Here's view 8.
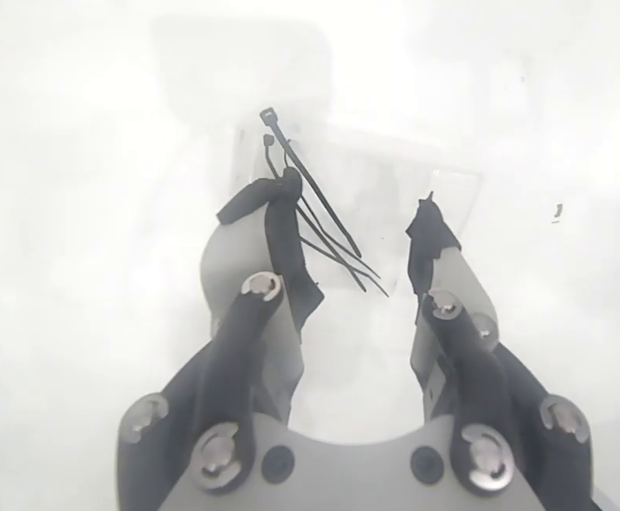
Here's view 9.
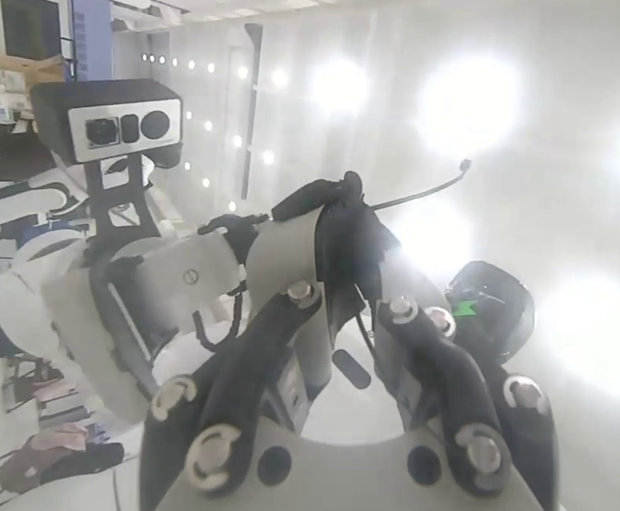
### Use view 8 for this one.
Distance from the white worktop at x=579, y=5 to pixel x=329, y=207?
144 mm.

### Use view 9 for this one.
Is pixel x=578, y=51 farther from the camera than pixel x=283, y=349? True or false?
True.

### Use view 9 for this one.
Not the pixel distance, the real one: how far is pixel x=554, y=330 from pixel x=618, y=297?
682 mm.

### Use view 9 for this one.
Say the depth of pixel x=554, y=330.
3278 mm.

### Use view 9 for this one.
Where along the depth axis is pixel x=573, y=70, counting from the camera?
2673 mm.

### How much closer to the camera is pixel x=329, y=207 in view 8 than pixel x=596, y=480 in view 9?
3019 mm.

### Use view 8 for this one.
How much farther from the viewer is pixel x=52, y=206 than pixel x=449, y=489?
118 mm.

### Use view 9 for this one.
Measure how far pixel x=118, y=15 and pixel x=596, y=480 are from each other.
8703 mm.

